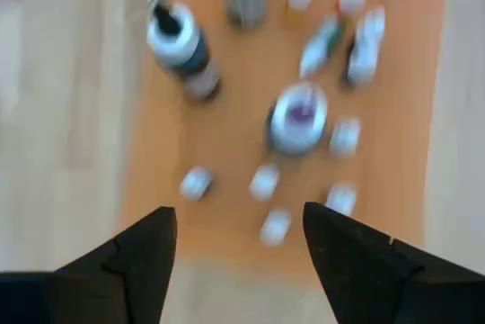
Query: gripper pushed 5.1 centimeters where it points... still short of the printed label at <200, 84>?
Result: Yes
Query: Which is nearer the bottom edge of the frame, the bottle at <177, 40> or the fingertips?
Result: The fingertips are nearer the bottom of the frame than the bottle at <177, 40>.
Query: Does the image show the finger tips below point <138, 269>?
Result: No.
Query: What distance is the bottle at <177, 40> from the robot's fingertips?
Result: Close to 10.7 centimeters.
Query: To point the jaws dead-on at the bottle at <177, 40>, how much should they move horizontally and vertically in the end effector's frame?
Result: To line the gripper up with the bottle at <177, 40> in its own frame, it should move 3.1 centimeters to the left and 6.3 centimeters up.
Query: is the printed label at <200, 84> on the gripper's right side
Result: No
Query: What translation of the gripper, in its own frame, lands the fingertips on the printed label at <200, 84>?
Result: You'd move 2.0 centimeters to the left, 3.6 centimeters up and 11.7 centimeters forward.
